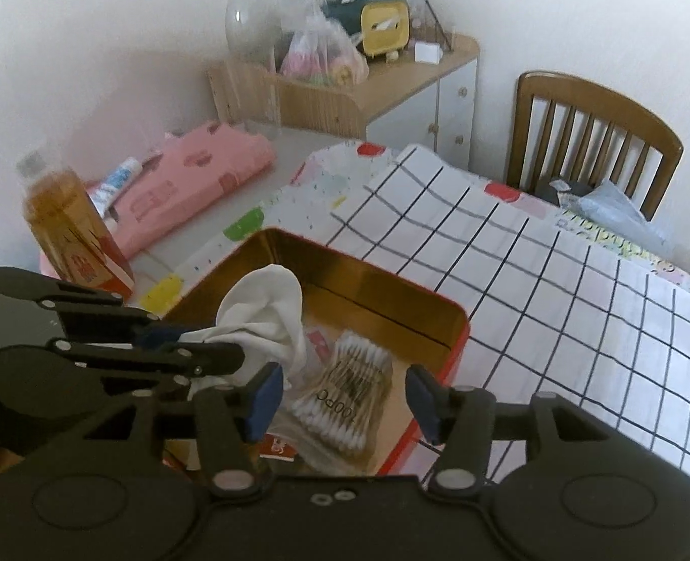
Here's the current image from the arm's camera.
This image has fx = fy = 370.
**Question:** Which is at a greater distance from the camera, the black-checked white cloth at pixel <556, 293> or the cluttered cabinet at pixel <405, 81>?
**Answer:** the cluttered cabinet

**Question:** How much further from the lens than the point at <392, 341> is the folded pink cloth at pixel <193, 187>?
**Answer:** ~151 mm

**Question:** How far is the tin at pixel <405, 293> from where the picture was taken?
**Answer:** ~260 mm

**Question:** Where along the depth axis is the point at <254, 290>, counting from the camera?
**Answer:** ~232 mm

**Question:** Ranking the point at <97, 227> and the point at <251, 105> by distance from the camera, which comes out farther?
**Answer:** the point at <251, 105>

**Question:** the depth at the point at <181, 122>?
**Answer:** ~638 mm

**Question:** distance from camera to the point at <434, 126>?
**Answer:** ~756 mm

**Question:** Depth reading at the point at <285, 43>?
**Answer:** ~552 mm

